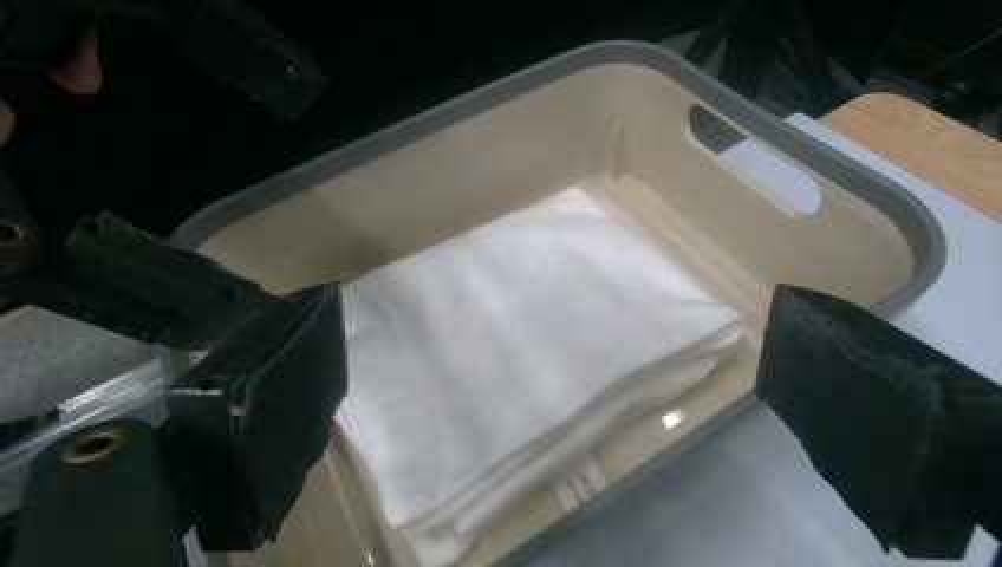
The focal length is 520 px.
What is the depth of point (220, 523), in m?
0.065
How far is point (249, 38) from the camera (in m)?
0.165
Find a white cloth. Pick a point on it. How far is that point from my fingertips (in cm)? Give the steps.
Where the fingertips would meet: pixel (540, 313), depth ≈ 11.2 cm
White cloth: pixel (532, 329), depth ≈ 23.5 cm
Forward = object depth − fingertip depth = 23.5 − 11.2 = 12.3 cm
Right of the fingertips ≈ 0.6 cm
Down from the fingertips ≈ 1.5 cm
Total distance = √(forward² + right² + down²) = √(12.3² + 0.6² + 1.5²) = 12.4 cm
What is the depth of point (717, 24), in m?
1.154
